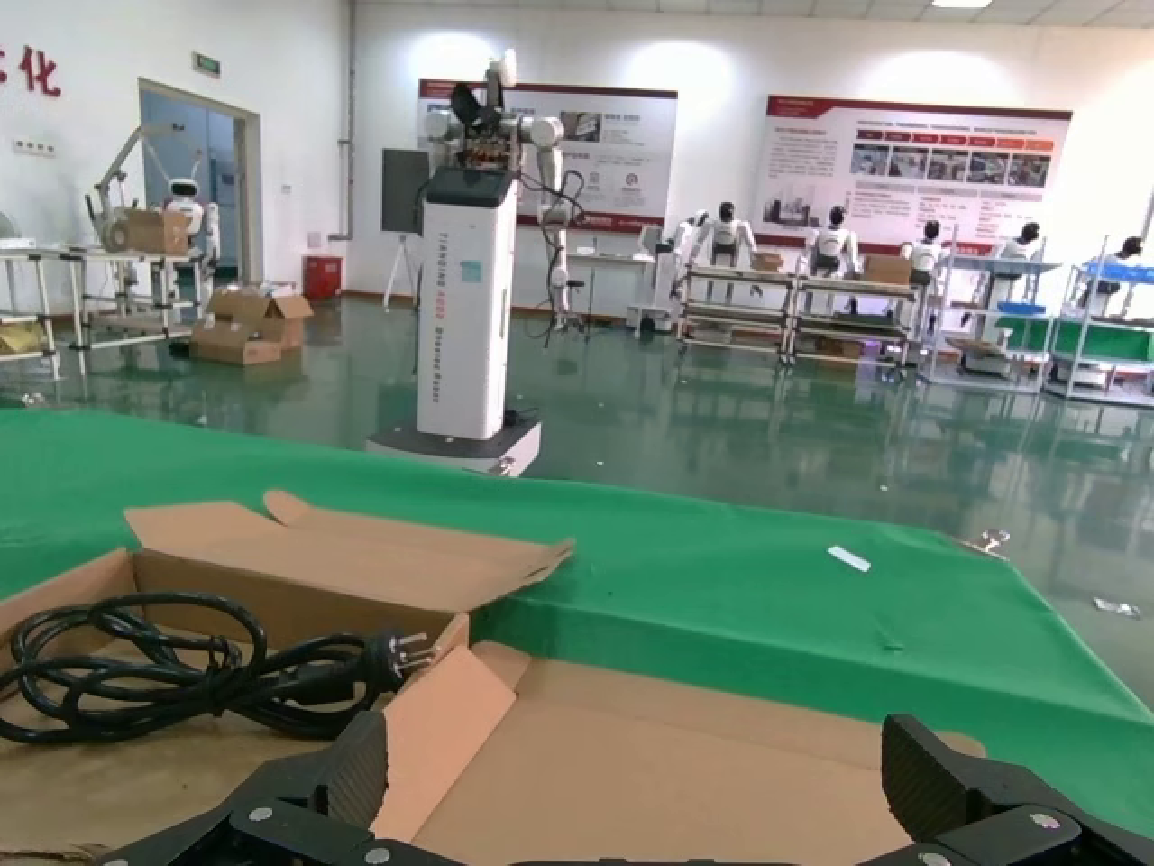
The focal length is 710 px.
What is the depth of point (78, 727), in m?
0.366
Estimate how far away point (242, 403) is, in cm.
385.6
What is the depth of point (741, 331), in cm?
606.7
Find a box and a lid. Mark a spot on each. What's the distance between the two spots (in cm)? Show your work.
Box: pixel (884, 269), depth ≈ 563.3 cm
Lid: pixel (383, 560), depth ≈ 56.8 cm
Difference across the image ≈ 296.4 cm
Depth difference = 563.3 - 56.8 = 506.5 cm
Distance = sqrt(difference across the image^2 + depth difference^2) = sqrt(296.4^2 + 506.5^2) = 586.9 cm
